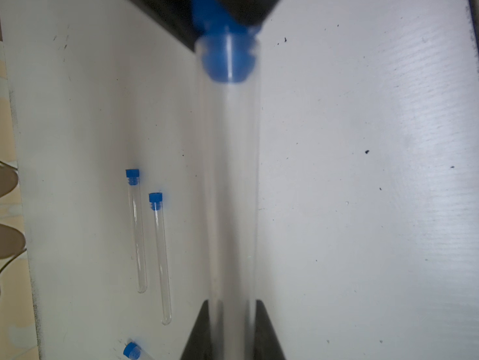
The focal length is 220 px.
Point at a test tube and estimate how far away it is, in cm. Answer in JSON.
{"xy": [155, 195], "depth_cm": 28.1}
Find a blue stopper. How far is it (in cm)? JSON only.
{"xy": [131, 350], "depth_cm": 30.7}
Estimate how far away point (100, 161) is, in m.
0.340
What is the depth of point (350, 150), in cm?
19.4
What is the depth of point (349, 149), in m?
0.194
